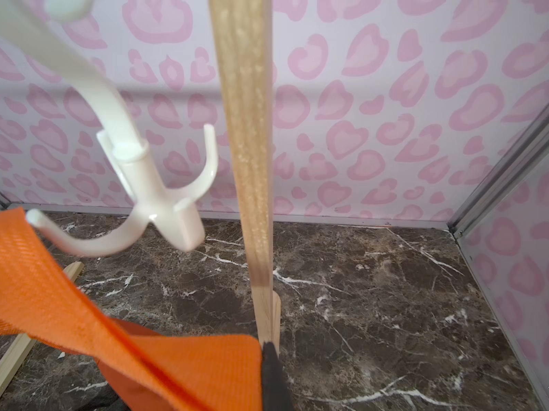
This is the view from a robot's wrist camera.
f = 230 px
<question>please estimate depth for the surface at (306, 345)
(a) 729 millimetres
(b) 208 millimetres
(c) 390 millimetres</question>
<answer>(c)</answer>
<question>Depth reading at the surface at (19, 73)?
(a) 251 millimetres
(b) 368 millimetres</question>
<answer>(b)</answer>
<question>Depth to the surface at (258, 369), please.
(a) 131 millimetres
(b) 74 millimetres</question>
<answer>(b)</answer>
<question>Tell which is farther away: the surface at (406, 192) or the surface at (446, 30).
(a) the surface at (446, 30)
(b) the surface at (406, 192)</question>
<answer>(b)</answer>
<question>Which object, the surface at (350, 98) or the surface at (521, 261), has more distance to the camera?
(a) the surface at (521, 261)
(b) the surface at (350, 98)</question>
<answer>(a)</answer>
